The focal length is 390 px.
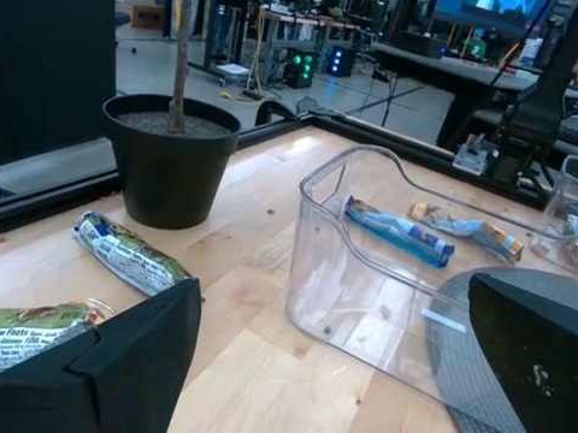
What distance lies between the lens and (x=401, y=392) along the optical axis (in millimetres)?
274

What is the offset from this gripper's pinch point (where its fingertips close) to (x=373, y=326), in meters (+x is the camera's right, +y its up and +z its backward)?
(0.059, -0.073, -0.217)

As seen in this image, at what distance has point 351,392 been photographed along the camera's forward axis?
265mm

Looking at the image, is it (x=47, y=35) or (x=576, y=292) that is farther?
(x=47, y=35)

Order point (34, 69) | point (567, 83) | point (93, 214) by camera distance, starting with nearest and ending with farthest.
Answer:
1. point (93, 214)
2. point (567, 83)
3. point (34, 69)

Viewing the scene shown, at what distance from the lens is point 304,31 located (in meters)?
5.11

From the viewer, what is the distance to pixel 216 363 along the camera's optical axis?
10.38 inches

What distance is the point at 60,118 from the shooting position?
2.24 m

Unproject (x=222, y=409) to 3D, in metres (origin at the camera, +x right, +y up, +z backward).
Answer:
(-0.041, -0.118, -0.236)

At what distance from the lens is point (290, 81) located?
5.17 metres

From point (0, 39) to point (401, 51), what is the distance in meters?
1.79

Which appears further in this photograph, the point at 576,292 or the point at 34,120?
the point at 34,120

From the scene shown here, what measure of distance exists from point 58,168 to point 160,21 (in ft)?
15.46

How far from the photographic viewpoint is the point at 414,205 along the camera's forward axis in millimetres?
561

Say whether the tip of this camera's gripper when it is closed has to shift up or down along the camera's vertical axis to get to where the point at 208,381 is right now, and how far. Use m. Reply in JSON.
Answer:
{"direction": "down", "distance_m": 0.086}

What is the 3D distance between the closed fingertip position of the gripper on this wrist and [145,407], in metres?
0.06

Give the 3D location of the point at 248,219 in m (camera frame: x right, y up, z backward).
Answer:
(-0.044, -0.003, -0.433)

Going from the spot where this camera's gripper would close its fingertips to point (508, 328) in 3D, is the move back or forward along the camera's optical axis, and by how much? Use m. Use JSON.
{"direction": "back", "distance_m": 0.022}

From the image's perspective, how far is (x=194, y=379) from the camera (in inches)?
9.85

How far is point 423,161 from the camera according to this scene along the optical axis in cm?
72.1

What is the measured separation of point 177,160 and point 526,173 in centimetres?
63.8

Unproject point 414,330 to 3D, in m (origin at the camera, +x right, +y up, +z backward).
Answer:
(0.107, -0.097, -0.329)

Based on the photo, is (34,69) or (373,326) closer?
(373,326)

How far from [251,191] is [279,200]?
3.8 cm

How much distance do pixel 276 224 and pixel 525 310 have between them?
36.2 cm

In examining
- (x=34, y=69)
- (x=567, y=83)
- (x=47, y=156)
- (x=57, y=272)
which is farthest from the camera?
(x=47, y=156)

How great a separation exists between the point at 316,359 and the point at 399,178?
0.43 metres
